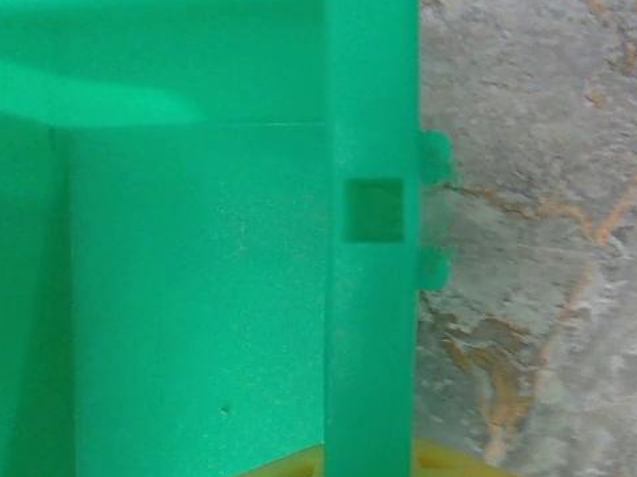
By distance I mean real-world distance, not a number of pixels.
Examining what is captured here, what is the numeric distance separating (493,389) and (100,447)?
0.385 feet

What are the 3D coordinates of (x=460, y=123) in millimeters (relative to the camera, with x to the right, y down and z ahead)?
(36, -29, 132)

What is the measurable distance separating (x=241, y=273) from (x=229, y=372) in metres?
0.03

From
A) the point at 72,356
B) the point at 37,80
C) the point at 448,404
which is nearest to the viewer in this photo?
the point at 37,80

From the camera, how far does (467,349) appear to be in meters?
0.14

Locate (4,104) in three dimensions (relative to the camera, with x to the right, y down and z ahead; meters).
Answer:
(-0.077, -0.033, 0.135)

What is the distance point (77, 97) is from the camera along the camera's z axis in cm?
12.8

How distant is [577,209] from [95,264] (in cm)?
13.3

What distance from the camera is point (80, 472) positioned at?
0.526 feet

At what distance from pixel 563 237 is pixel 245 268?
0.273 feet

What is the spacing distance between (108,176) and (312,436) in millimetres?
93

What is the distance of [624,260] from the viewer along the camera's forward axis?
0.401ft

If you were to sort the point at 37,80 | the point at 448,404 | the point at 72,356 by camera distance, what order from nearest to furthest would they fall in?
the point at 37,80, the point at 448,404, the point at 72,356

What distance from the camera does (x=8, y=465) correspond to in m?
0.14

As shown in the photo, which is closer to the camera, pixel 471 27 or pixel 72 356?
pixel 471 27

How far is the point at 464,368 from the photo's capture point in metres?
0.14

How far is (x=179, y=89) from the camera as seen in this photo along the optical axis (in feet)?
0.38

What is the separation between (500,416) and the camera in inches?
5.25

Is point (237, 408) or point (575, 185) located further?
point (237, 408)

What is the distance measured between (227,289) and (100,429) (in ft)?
0.20

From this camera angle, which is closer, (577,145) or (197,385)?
(577,145)

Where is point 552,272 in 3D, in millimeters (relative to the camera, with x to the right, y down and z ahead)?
(59, 9, 127)

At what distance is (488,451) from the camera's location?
0.14 metres
